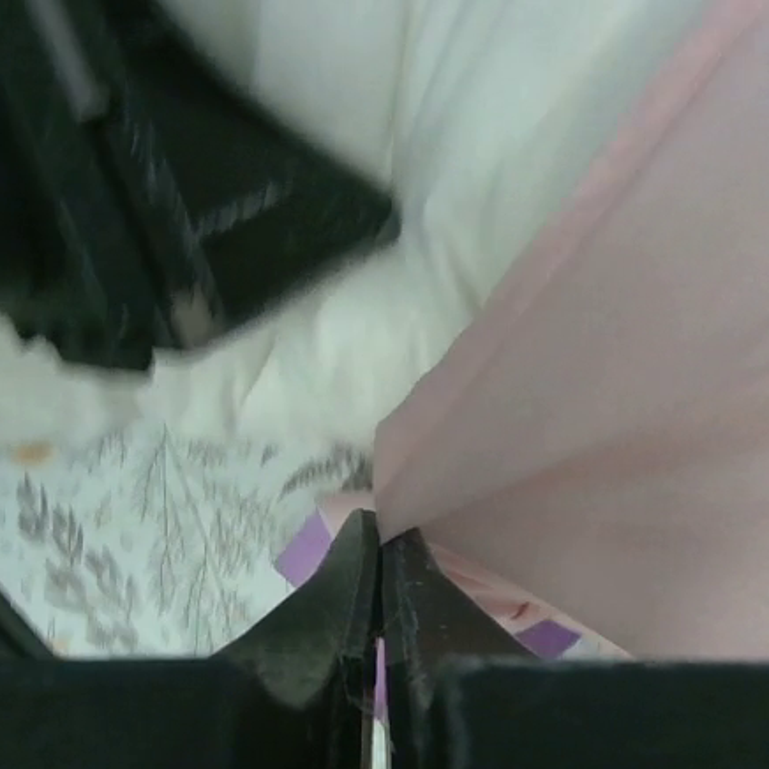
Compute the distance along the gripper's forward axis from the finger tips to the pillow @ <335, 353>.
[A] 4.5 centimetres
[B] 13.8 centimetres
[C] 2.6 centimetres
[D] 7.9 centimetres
[D]
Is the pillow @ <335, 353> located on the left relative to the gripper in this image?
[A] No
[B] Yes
[B]
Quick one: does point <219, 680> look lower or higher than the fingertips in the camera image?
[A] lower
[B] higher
[A]
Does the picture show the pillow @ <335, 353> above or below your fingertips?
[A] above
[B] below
[A]
